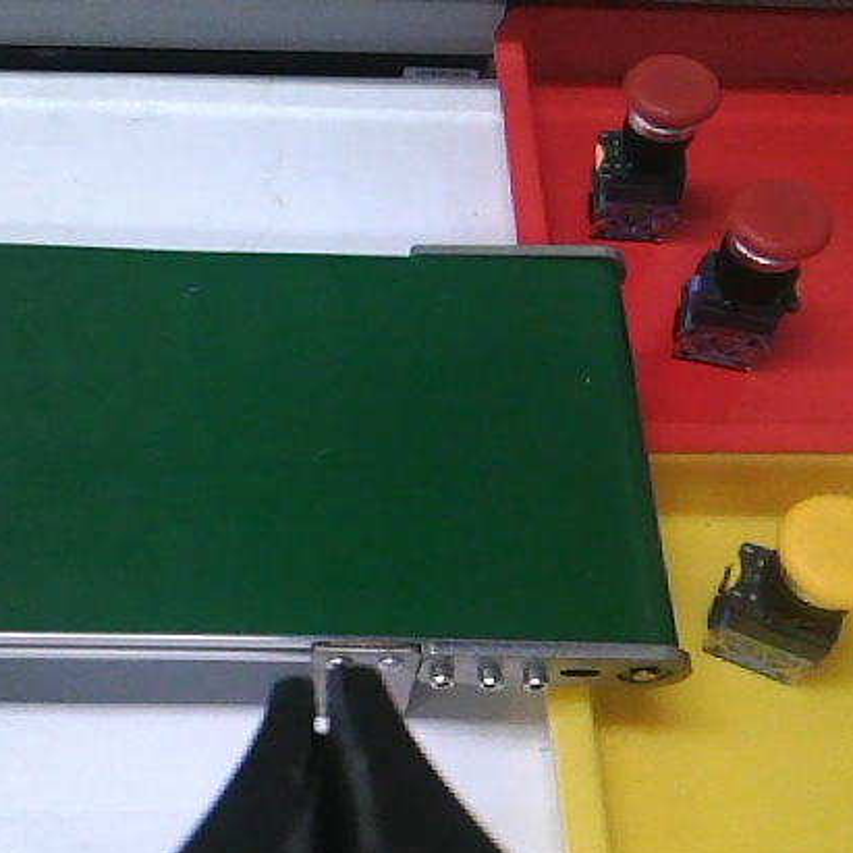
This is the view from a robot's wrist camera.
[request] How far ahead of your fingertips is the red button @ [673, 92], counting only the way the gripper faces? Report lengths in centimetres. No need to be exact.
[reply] 33 cm in the pointing direction.
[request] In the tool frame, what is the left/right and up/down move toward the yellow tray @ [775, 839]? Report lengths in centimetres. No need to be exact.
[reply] The gripper should go 15 cm right and 16 cm down.
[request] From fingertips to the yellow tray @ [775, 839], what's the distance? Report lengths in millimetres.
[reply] approx 278 mm
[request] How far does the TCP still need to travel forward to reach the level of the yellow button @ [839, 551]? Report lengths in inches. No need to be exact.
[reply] 7 in along the approach axis.
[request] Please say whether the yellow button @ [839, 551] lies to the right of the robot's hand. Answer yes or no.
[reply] Yes
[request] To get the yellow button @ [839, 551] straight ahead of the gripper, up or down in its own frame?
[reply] Move the gripper down.
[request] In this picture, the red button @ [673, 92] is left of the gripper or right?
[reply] right
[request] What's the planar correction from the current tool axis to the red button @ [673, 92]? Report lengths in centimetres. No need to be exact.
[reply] To center the red button @ [673, 92] on the tool axis, the gripper moves 14 cm right and 7 cm up.
